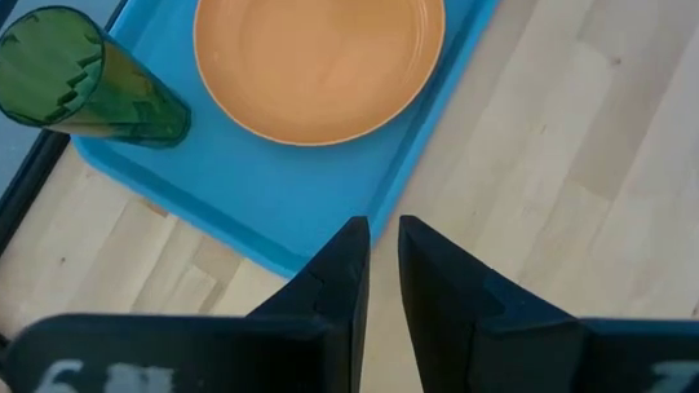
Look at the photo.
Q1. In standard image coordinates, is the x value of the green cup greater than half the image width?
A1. no

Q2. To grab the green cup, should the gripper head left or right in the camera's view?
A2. left

